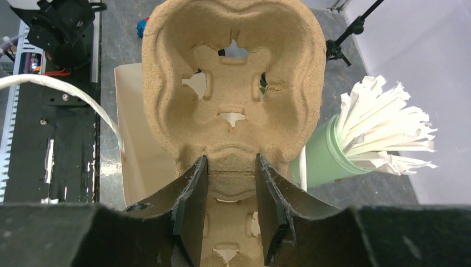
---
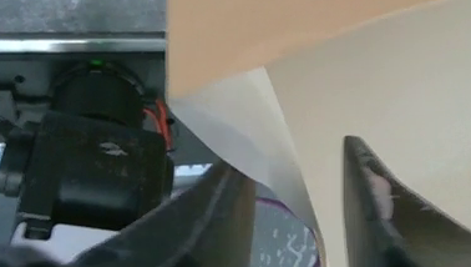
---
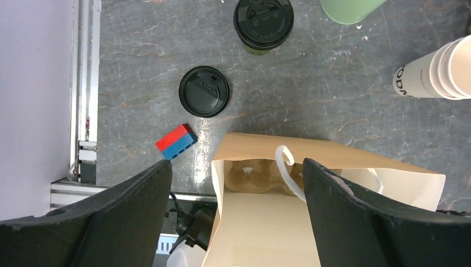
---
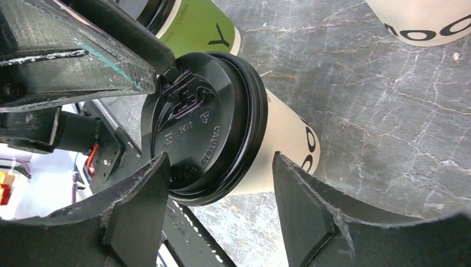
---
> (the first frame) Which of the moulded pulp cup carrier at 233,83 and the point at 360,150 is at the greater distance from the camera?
The point at 360,150
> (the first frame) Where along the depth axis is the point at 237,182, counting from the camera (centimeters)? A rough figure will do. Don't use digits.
Fifteen centimetres
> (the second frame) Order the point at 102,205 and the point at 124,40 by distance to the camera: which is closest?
The point at 102,205
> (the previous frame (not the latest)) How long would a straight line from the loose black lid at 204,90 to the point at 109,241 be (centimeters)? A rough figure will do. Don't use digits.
Thirty-nine centimetres
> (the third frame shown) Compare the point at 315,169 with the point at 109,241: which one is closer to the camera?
The point at 109,241
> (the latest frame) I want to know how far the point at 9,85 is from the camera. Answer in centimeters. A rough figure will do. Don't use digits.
Thirteen centimetres
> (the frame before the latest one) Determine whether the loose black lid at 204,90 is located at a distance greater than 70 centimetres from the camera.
No
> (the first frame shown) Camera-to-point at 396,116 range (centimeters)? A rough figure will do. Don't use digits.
Thirty-seven centimetres
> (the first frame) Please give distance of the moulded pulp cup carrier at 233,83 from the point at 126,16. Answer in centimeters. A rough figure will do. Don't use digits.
Forty-eight centimetres
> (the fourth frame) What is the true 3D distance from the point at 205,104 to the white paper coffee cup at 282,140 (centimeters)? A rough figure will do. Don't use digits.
Five centimetres
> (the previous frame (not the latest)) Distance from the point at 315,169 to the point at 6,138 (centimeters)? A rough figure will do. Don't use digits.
Forty-eight centimetres
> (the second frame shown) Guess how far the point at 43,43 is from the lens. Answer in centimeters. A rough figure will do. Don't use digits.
Thirty-eight centimetres
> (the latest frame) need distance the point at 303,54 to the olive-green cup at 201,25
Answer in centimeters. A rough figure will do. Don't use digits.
Ten centimetres
